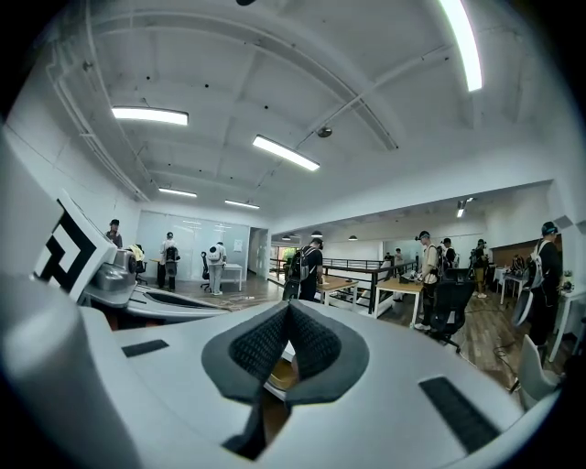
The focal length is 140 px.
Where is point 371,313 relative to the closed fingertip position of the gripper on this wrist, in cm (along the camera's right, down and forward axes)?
(153.9, 151.3, 210.1)

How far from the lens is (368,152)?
265.4 cm

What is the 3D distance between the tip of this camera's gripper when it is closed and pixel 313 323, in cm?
3.5

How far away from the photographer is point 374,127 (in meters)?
1.828

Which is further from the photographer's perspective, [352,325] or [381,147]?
[381,147]

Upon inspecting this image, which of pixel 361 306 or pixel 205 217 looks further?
pixel 205 217

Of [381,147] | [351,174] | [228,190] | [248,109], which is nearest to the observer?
[248,109]

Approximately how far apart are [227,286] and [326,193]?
13.598 ft

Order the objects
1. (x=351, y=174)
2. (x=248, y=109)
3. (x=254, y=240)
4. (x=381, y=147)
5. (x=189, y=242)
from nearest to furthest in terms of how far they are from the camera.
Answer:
1. (x=248, y=109)
2. (x=381, y=147)
3. (x=351, y=174)
4. (x=189, y=242)
5. (x=254, y=240)

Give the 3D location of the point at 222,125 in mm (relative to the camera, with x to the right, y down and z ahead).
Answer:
(-1373, -2134, 2201)

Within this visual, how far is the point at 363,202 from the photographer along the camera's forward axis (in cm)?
274.4

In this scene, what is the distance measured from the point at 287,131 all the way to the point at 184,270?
5.191 m

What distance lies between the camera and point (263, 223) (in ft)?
18.997

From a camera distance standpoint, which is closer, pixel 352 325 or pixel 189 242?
pixel 352 325

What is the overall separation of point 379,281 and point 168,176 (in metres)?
6.782

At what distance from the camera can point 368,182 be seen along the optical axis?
2.666 meters

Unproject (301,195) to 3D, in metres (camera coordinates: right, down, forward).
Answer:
(0.344, -1.224, 4.516)

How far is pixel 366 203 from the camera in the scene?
2.686 m

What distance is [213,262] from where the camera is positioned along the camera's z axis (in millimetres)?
3420

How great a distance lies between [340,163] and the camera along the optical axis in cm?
319.7

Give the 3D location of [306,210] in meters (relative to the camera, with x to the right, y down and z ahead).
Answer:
(0.467, -0.689, 4.280)

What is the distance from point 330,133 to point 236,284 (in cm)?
478.4

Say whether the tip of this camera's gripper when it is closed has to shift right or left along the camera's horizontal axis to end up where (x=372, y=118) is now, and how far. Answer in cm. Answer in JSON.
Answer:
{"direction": "right", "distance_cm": 130.3}

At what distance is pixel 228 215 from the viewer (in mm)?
5099

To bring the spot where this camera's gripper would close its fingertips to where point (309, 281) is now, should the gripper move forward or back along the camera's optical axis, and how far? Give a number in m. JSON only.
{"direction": "forward", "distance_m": 1.840}

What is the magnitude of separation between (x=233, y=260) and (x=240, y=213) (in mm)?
1867

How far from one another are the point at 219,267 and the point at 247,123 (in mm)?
3516
